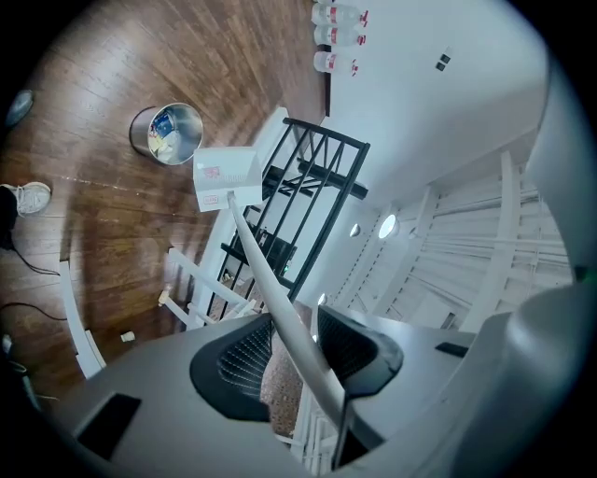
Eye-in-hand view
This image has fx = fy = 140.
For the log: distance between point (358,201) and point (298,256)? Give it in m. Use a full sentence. The estimated distance from point (298,256) to point (358,201) is 3.53 m.
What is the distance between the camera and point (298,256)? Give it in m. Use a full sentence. The camera is separated from point (298,256) by 5.90 m.
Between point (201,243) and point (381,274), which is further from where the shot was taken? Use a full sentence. Of the two, point (381,274) and point (201,243), the farther is point (381,274).
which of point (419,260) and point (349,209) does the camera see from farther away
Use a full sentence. Ranking point (419,260) and point (349,209) by depth, the farther comes out as point (349,209).
